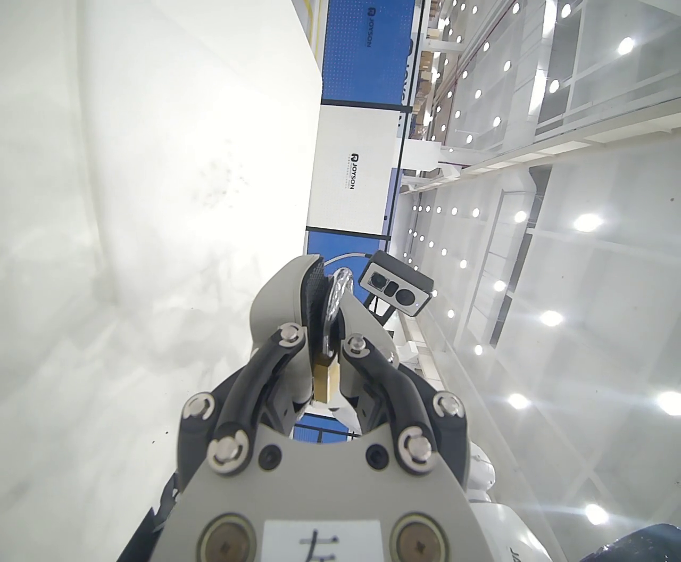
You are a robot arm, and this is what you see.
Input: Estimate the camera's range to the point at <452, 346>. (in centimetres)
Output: 615.0
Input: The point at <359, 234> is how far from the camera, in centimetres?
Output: 297.1
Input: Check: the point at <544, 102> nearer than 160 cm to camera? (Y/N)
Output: N
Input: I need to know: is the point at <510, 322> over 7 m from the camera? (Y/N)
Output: N
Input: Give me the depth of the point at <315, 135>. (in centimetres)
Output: 64.3
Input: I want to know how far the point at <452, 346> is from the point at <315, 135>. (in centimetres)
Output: 657.5
